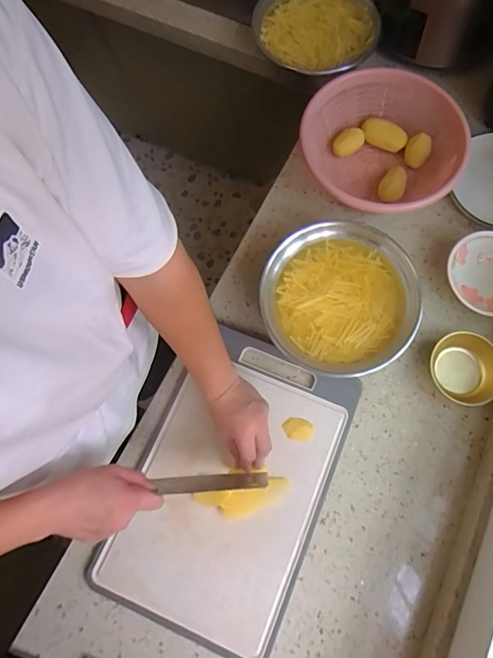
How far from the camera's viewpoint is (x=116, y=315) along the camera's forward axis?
492mm

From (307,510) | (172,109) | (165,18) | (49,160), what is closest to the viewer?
(49,160)

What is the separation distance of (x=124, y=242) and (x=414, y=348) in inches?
20.34

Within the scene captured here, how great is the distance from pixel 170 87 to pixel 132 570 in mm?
1350

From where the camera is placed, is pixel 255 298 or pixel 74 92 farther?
pixel 255 298

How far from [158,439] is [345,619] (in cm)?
37.9

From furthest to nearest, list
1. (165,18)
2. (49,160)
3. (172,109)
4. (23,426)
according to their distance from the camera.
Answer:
1. (172,109)
2. (165,18)
3. (23,426)
4. (49,160)

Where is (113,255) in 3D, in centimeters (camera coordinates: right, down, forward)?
(-11.6, -6.9, 39.7)

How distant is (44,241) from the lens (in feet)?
1.049

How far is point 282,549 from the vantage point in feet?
2.159

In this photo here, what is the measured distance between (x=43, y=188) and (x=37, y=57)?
7.7 cm

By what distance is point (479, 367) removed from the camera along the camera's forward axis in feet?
2.159

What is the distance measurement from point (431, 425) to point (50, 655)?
639 millimetres

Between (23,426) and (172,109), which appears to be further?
(172,109)

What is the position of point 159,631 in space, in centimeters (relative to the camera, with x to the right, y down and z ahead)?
(-11.6, 42.5, 67.1)

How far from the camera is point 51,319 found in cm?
36.7

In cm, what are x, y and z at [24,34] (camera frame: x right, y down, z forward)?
(-12.5, -17.0, 24.8)

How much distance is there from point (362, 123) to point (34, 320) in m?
0.709

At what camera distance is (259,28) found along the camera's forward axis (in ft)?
2.597

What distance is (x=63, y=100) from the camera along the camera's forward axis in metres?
0.283

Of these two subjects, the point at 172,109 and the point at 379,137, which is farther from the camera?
the point at 172,109

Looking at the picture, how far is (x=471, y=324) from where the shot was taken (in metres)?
0.690

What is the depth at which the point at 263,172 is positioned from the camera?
1.556m
